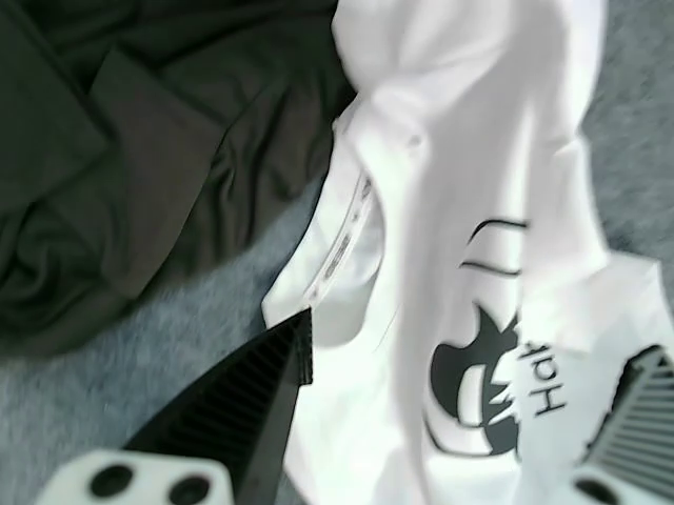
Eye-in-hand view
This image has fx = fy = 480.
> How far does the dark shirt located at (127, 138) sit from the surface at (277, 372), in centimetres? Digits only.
16.2
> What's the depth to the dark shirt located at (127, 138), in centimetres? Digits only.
22.2
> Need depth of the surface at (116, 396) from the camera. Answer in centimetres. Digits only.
25.3
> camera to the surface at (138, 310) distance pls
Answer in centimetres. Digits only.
24.5
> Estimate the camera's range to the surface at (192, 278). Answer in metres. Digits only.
0.242
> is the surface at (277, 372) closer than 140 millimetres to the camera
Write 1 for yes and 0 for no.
1
